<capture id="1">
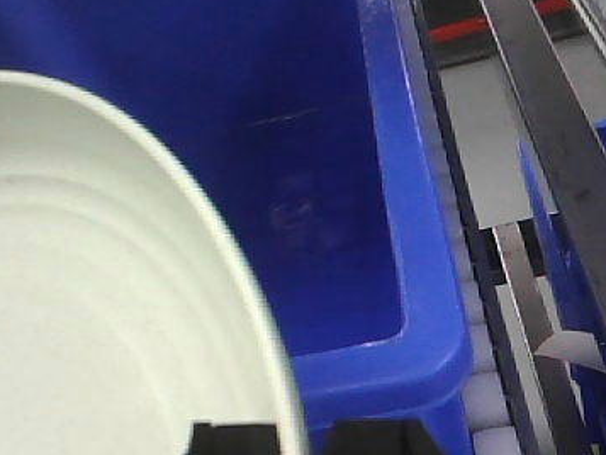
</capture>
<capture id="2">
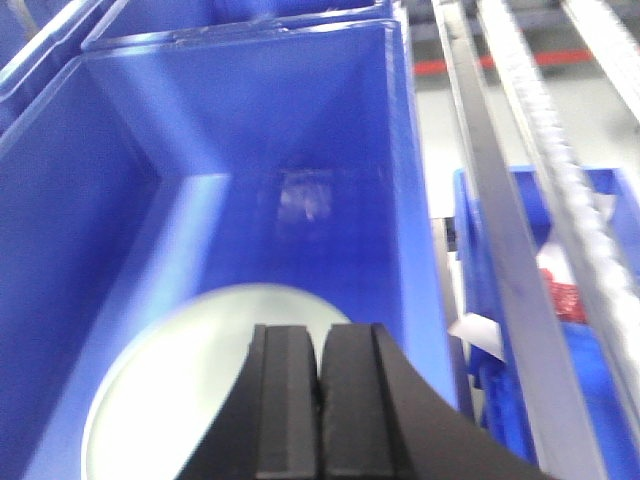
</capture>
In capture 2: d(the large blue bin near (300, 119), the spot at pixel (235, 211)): 13.0 cm.
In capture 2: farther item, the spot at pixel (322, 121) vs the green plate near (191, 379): The spot at pixel (322, 121).
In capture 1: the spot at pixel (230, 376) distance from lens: 15.0 cm.
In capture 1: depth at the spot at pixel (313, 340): 49.9 cm.
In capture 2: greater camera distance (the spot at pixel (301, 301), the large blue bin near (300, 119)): The large blue bin near (300, 119).
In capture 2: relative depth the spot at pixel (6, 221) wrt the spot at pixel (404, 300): 15.1 cm.
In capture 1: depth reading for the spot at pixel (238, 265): 13.6 cm.
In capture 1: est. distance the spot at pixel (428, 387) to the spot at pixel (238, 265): 10.9 cm.
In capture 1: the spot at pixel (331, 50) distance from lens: 66.0 cm.
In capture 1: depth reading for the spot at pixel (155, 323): 16.9 cm.
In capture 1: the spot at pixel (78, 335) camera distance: 17.7 cm.
